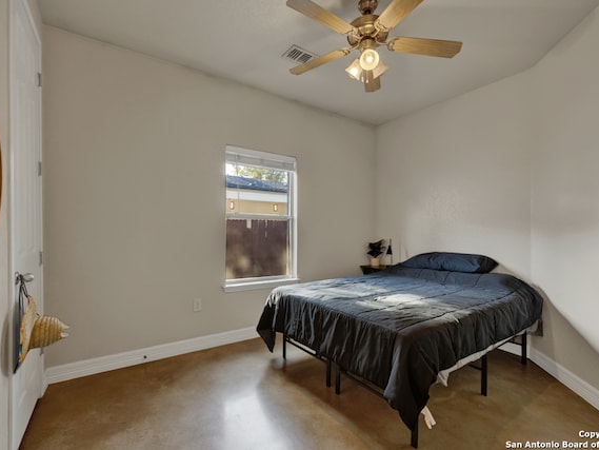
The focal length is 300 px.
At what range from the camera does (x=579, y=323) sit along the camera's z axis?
218 centimetres

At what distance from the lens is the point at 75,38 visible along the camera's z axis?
249 cm

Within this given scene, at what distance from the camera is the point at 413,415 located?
4.97 ft

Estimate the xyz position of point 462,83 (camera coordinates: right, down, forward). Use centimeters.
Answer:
(175, -151, 312)

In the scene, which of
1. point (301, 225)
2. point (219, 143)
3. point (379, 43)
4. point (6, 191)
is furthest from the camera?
point (301, 225)

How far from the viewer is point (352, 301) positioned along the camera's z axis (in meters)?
2.24

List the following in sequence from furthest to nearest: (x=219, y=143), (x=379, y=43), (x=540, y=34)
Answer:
(x=219, y=143), (x=540, y=34), (x=379, y=43)

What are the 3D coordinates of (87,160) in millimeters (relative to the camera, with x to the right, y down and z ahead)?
(-1741, -531, 2545)

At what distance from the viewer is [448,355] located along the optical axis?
1.67 m

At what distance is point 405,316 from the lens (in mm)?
1851

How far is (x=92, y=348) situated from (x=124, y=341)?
0.75ft

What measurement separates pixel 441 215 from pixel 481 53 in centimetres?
173

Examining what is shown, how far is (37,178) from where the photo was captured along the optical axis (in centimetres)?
215

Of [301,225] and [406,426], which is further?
[301,225]

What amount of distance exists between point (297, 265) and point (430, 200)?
1862 mm

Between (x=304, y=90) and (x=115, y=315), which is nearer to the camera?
(x=115, y=315)

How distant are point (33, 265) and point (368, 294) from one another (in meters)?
2.39

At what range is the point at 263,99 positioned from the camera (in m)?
3.45

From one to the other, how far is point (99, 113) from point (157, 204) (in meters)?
0.87

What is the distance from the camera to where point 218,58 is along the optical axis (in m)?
2.80

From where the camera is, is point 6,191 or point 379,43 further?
point 379,43

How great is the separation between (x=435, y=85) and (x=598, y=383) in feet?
9.59

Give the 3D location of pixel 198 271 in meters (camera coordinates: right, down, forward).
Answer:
(-1.01, 0.47, 3.05)
